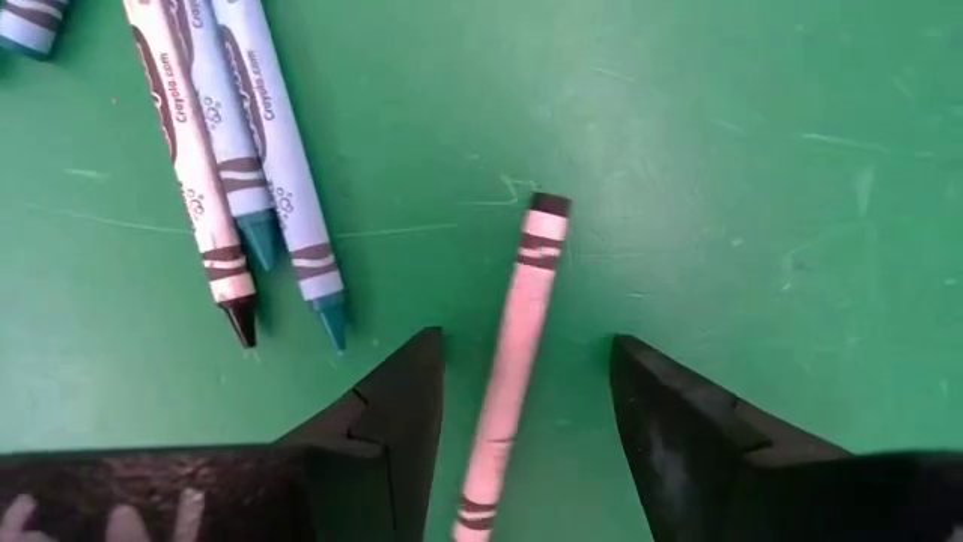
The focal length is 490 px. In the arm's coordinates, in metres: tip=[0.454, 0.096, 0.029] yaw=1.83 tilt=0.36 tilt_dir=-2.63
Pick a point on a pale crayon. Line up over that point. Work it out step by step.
Pale crayon: at (510, 331)
Where the gripper would land: (531, 355)
Gap right in the image ≈ -0.005 m
Gap up in the image ≈ 0.005 m
Image right, in the arm's axes = (cos(yaw), sin(yaw)) = (cos(1.83), sin(1.83)) = (-0.256, 0.967)
Image up, in the arm's axes = (-sin(yaw), cos(yaw)) = (-0.967, -0.256)
Move = gap right * image right + gap up * image up = -0.005 * (-0.256, 0.967) + 0.005 * (-0.967, -0.256) = (-0.004, -0.006) m
New position = tip + move = (0.454, 0.096) + (-0.004, -0.006) = (0.450, 0.090) m
Length of the move = sqrt((-0.004)^2 + (-0.006)^2) = 0.007 m
Lined up before moving (within 0.02 m)? 0.007 < 0.02, so yes
